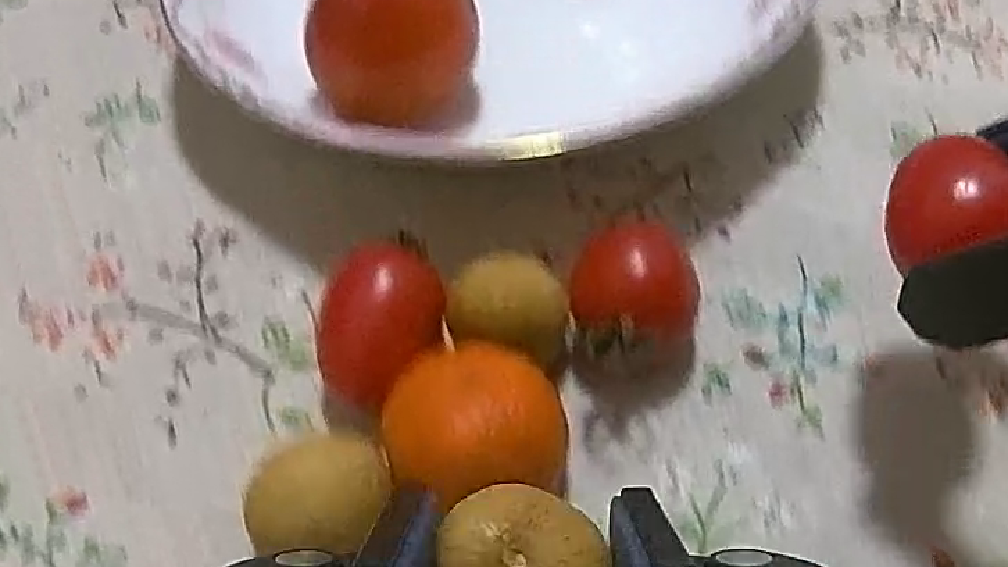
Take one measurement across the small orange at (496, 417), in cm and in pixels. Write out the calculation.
Actual span ≈ 3.5 cm
Edges: (381, 442), (561, 404)
Span in the image = √((561 - 381)² + (442 - 404)²) = 184 px
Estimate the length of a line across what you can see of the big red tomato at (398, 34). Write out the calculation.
Actual span ≈ 4.1 cm
Edges: (304, 34), (478, 34)
Span in the image = 478 - 304 = 174 px
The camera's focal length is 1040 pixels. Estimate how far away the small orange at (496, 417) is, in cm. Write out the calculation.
Distance from the camera = focal length × actual span / span in the image = 1040 × 3.5 / 184 = 19.8 cm
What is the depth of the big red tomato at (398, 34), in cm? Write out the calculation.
Distance from the camera = focal length × actual span / span in the image = 1040 × 4.1 / 174 = 24.5 cm
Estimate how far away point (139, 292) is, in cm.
23.6
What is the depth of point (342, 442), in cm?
19.2
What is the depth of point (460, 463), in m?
0.187
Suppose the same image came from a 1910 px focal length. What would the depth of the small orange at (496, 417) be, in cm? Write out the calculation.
Distance from the camera = focal length × actual span / span in the image = 1910 × 3.5 / 184 = 36.3 cm
